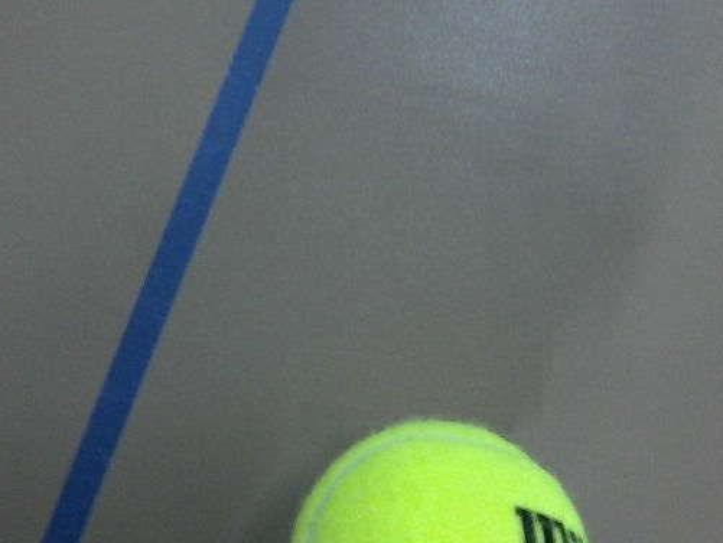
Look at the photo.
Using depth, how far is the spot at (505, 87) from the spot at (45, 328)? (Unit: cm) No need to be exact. 18
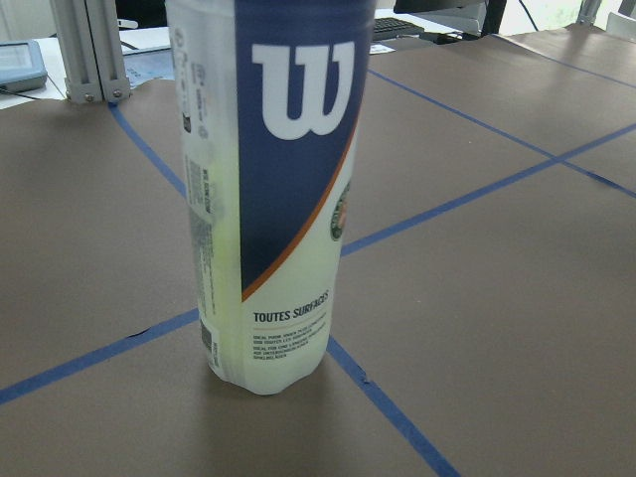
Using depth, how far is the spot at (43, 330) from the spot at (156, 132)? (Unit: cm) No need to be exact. 28
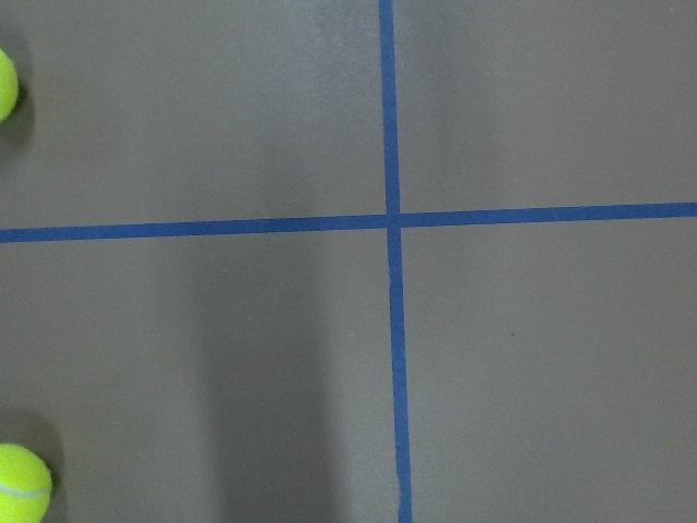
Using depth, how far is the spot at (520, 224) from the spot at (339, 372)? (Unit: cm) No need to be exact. 17
